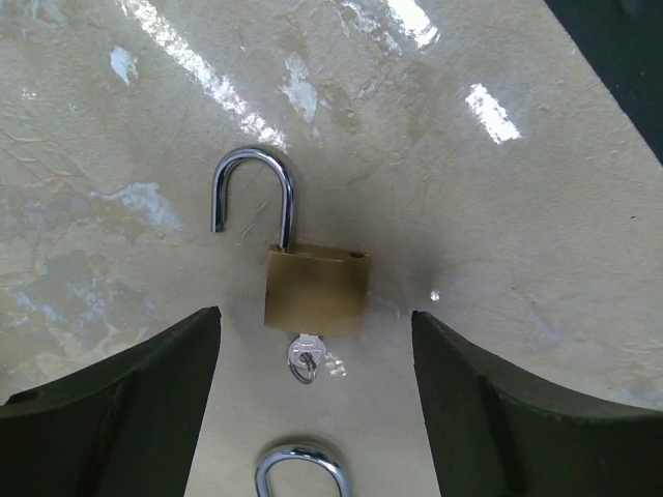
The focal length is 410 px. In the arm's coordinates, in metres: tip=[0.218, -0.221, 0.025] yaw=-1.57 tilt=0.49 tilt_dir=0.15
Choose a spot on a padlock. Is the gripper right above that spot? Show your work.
Padlock: at (316, 292)
Going straight down, the gripper lands at: (315, 318)
Gap right in the image ≈ 0.000 m
Gap up in the image ≈ 0.010 m
Image right, in the arm's axes = (cos(yaw), sin(yaw)) = (cos(-1.57), sin(-1.57)) = (0.001, -1.000)
Image up, in the arm's axes = (-sin(yaw), cos(yaw)) = (1.000, 0.001)
Move = gap right × image right + gap up × image up = 0.000 × (0.001, -1.000) + 0.010 × (1.000, 0.001) = (0.010, 0.000) m
Target = tip + move = (0.218, -0.221) + (0.010, 0.000) = (0.228, -0.221) m
Length of the move = √(0.010² + 0.000²) = 0.010 m
Lined up (within 0.02 m)? 0.010 < 0.02, so yes
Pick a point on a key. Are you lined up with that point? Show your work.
Key: at (304, 357)
Going straight down, the gripper lands at: (315, 318)
Gap right in the image ≈ -0.007 m
Gap up in the image ≈ -0.026 m
Image right, in the arm's axes = (cos(yaw), sin(yaw)) = (cos(-1.57), sin(-1.57)) = (0.001, -1.000)
Image up, in the arm's axes = (-sin(yaw), cos(yaw)) = (1.000, 0.001)
Move = gap right × image right + gap up × image up = -0.007 × (0.001, -1.000) + (-0.026) × (1.000, 0.001) = (-0.026, 0.007) m
Target = tip + move = (0.218, -0.221) + (-0.026, 0.007) = (0.192, -0.214) m
Length of the move = √((-0.026)² + 0.007²) = 0.027 m
Lined up (within 0.02 m)? 0.027 ≥ 0.02, so no
